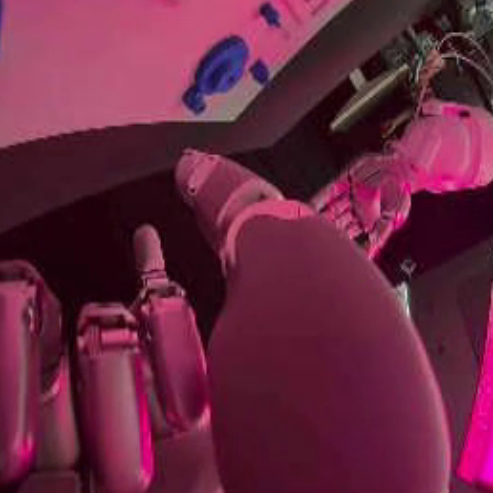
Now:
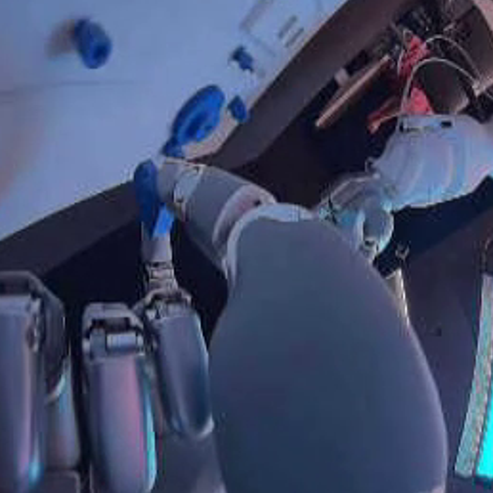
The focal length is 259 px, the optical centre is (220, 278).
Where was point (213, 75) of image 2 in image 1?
[239, 24]
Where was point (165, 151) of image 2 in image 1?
[186, 99]
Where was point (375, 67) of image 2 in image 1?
[392, 76]
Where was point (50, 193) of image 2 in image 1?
[70, 106]
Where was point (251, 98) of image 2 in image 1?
[274, 64]
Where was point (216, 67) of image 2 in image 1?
[244, 17]
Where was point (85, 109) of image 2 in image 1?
[118, 16]
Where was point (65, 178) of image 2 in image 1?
[87, 93]
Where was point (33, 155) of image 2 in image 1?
[61, 50]
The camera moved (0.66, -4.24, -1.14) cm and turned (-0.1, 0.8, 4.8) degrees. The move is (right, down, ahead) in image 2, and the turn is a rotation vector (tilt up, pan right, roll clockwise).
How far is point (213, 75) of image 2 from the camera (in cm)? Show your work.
Same point in image 1: (239, 24)
Lens distortion: too large to triangulate
Depth by eye ~ 20.9 cm
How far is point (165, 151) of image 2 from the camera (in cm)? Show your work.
Same point in image 1: (186, 99)
Lens distortion: too large to triangulate
Depth by eye ~ 26.3 cm
